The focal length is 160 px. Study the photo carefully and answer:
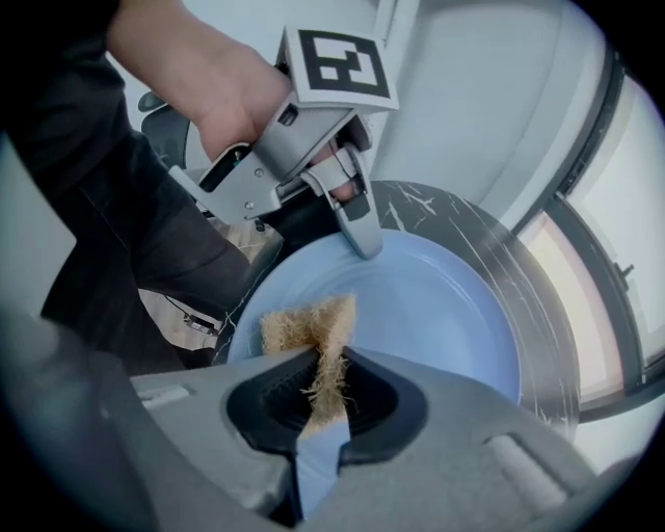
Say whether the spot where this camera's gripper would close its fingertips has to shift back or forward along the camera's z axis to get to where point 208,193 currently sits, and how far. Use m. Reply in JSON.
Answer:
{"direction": "back", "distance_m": 0.024}

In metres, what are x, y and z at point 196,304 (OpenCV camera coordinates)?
(-0.340, 0.096, 0.314)

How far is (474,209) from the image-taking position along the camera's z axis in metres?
0.35

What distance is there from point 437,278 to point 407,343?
0.08 metres

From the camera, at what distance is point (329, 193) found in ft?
0.36

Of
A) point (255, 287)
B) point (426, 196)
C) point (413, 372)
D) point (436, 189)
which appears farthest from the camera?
point (436, 189)

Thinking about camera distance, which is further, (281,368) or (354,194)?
(354,194)

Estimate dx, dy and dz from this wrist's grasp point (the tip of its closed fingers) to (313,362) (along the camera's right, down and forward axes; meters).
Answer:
(-0.005, 0.005, -0.020)

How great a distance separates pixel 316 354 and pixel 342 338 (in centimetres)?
2.1

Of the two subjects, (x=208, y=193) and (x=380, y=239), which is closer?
(x=208, y=193)

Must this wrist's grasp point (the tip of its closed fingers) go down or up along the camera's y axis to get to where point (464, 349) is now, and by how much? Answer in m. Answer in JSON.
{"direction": "down", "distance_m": 0.031}

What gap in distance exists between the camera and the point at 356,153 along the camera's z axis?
0.307 ft

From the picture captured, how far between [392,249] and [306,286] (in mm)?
98

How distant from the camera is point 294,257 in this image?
129mm

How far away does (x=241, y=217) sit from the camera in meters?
0.10

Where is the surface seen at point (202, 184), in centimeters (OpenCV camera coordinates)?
(-8.6, -5.4, 7.9)

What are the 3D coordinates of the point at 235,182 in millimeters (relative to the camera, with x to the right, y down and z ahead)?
(-63, -54, 84)

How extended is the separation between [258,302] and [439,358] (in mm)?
165

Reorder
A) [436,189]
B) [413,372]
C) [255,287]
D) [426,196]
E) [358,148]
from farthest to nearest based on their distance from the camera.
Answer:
1. [436,189]
2. [426,196]
3. [255,287]
4. [358,148]
5. [413,372]

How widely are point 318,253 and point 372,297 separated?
6.7 cm

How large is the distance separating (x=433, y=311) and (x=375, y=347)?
0.07 meters

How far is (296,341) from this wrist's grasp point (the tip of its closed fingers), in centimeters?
2.1

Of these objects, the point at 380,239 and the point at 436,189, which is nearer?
the point at 380,239

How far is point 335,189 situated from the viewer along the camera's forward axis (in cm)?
10.7

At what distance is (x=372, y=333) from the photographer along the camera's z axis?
12.9 cm

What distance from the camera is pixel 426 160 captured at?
0.59 m

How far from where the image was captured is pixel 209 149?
0.231 feet
